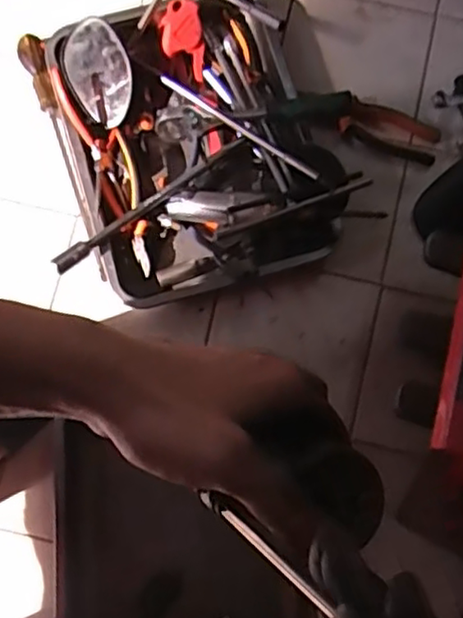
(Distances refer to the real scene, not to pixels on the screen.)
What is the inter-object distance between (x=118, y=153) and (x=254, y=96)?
0.21m

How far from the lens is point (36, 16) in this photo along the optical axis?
94.6cm

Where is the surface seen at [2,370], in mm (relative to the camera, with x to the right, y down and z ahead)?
(-90, 24, 252)

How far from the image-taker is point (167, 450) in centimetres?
24.6

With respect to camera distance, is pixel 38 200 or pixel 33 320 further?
pixel 38 200

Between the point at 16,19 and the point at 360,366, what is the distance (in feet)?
2.21

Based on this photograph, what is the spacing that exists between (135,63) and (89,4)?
0.561 feet

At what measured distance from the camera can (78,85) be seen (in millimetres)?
871

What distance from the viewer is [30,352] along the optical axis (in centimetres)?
25.3

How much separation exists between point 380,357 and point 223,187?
288 millimetres

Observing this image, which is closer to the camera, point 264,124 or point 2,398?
point 2,398

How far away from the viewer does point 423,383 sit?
0.71m

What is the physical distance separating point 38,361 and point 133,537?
557 mm

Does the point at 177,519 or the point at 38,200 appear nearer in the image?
the point at 177,519

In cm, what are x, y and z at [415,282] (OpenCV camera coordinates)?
(23.9, -3.2, 85.7)

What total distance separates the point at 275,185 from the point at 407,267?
20.2 centimetres

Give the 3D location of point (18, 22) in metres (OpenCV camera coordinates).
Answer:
(-0.297, -0.396, 0.937)

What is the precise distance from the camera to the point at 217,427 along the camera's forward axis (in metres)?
0.25

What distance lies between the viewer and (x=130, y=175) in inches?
33.73

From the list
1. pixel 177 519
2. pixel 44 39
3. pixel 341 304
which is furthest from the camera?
pixel 44 39

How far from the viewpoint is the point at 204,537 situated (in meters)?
0.74

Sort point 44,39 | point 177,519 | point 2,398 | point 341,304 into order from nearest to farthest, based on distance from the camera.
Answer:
point 2,398 → point 177,519 → point 341,304 → point 44,39

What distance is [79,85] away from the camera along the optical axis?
870 millimetres
